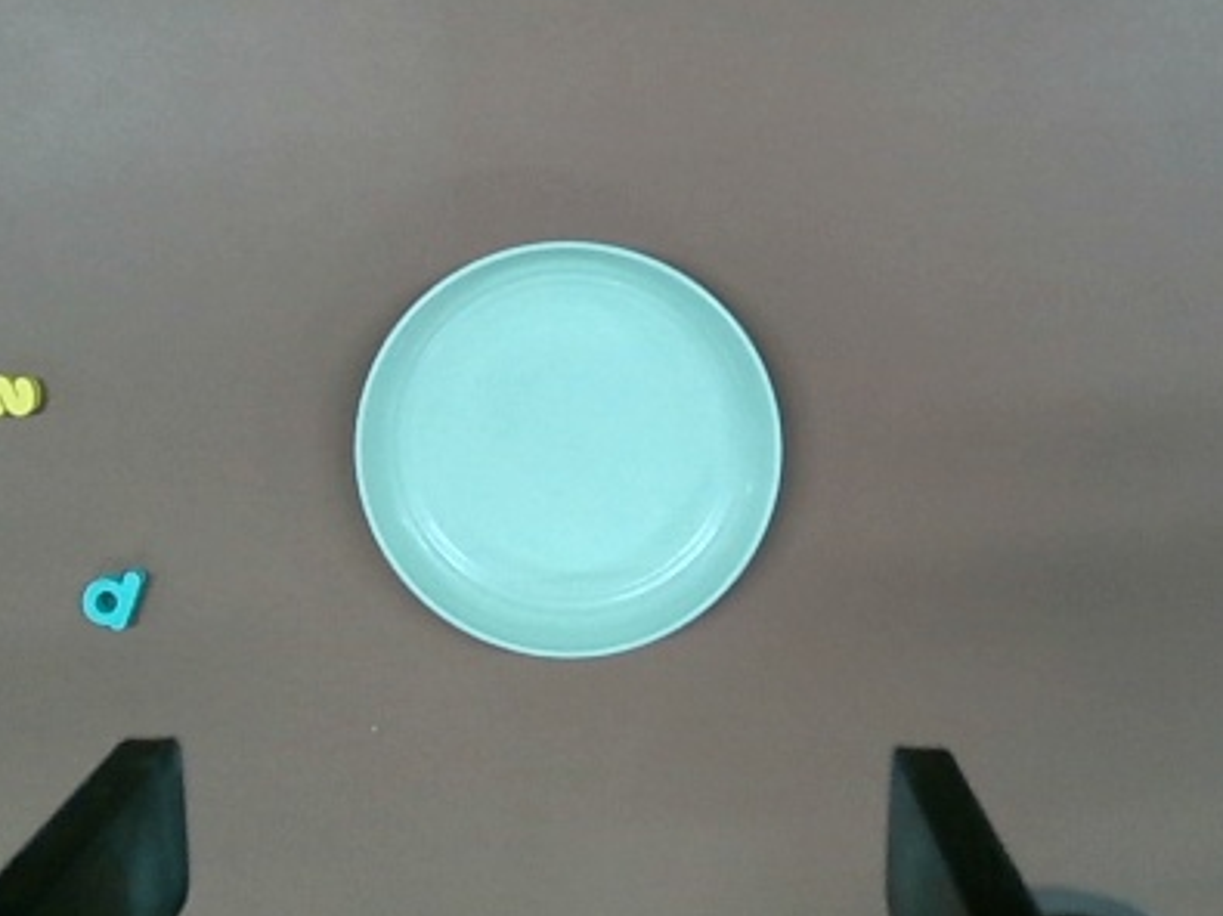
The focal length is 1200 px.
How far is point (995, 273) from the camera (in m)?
0.568
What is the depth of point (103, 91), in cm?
56.2
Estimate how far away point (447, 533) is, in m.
0.580
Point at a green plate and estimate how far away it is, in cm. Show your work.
Pixel: (568, 447)
Edges: (354, 450), (784, 450)
Apparent span = 784 - 354 = 430 px
True span: about 20.0 cm
Distance from the camera = focal length * true span / apparent span = 1200 * 20.0 / 430 = 55.8 cm
